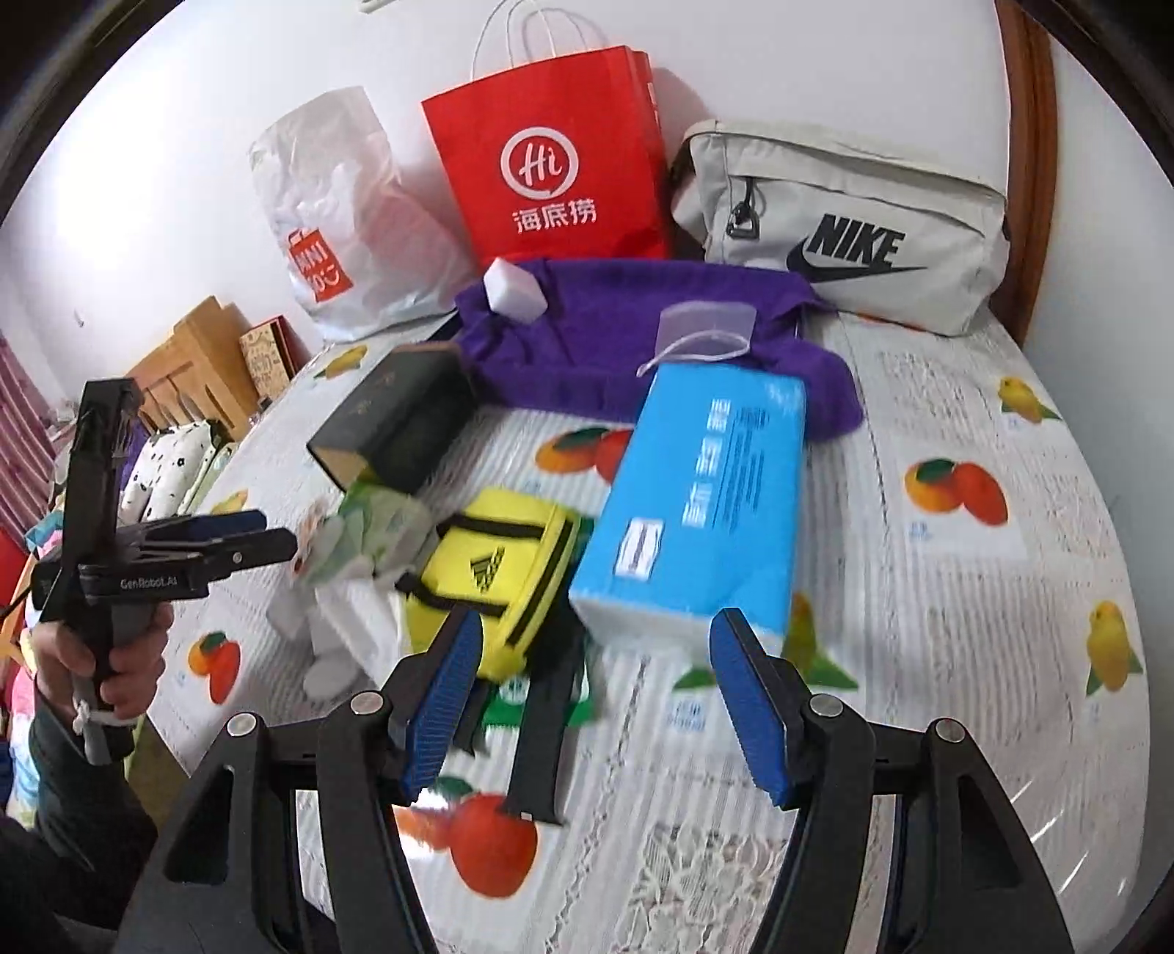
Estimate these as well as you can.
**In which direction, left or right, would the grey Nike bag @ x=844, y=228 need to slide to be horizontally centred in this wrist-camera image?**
Left

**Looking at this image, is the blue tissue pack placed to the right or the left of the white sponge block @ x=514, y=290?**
Right

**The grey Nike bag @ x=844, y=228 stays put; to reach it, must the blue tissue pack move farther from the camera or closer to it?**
Farther

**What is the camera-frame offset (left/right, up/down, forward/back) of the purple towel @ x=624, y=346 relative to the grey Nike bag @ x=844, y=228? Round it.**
8 inches left, then 4 inches down, then 3 inches forward

